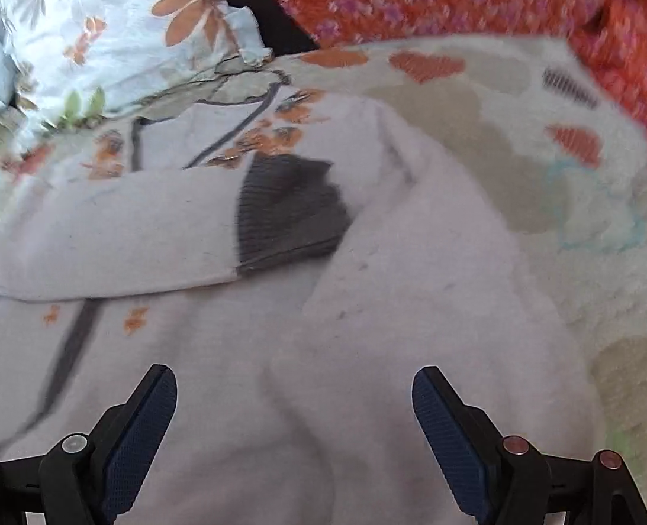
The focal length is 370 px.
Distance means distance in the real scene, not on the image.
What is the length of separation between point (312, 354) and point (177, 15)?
0.438 m

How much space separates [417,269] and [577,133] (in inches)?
9.42

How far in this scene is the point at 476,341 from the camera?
0.530 ft

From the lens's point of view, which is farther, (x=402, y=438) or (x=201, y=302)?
(x=201, y=302)

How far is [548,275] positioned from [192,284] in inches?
8.03

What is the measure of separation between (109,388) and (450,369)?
17.0 cm

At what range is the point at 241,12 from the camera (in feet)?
1.311

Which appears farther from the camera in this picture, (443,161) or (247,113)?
(247,113)

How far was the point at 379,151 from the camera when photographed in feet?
0.823

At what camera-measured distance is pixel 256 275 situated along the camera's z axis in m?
0.195

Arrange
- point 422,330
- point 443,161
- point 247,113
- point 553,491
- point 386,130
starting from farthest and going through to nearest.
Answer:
point 247,113 > point 386,130 > point 443,161 > point 422,330 > point 553,491

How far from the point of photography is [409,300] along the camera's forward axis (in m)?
0.161

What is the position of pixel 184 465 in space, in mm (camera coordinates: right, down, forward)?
(-58, 87, 131)

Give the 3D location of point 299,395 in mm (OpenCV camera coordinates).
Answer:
(-9, 52, 135)

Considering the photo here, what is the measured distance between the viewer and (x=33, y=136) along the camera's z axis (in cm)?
41.3

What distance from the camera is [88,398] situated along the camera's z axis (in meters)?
0.155

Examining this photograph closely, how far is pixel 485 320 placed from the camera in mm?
168

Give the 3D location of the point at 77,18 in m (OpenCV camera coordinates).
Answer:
(-0.339, -0.355, 0.340)

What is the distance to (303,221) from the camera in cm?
20.5

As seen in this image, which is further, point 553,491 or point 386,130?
point 386,130

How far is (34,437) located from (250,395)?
0.135 meters

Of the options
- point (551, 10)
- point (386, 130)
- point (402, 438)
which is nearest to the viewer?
point (402, 438)

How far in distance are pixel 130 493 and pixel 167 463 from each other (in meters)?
0.076
